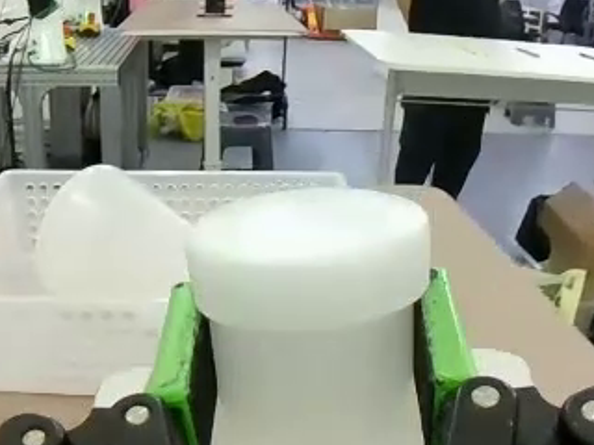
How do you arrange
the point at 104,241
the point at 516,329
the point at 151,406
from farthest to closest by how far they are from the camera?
1. the point at 516,329
2. the point at 104,241
3. the point at 151,406

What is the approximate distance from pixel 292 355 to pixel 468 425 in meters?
0.037

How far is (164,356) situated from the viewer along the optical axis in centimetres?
12.2

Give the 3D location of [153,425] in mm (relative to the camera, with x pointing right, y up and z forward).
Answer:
(-23, -33, 103)

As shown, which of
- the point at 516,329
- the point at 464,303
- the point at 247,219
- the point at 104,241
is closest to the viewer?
the point at 247,219

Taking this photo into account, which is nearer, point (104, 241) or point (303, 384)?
point (303, 384)

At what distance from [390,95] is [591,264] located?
0.849 metres

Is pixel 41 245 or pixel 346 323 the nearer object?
pixel 346 323

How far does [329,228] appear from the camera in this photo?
127 millimetres

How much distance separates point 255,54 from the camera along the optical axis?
16.216 ft

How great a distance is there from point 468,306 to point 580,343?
0.093 metres

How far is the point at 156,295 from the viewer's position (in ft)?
1.403

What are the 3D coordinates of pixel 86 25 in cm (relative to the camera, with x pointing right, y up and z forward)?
(-92.3, 84.9, 274.7)

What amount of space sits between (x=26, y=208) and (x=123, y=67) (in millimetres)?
1799

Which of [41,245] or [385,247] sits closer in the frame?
[385,247]

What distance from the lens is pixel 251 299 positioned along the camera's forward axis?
11.9 centimetres

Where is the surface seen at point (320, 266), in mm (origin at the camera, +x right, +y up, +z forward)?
(4, -8, 116)

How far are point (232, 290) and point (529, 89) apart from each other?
1.705 m

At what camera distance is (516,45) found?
2.099 m

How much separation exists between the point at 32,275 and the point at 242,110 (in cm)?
349.6

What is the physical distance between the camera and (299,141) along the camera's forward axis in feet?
13.158

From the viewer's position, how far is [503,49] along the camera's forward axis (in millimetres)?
2021

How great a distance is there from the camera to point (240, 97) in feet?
13.459
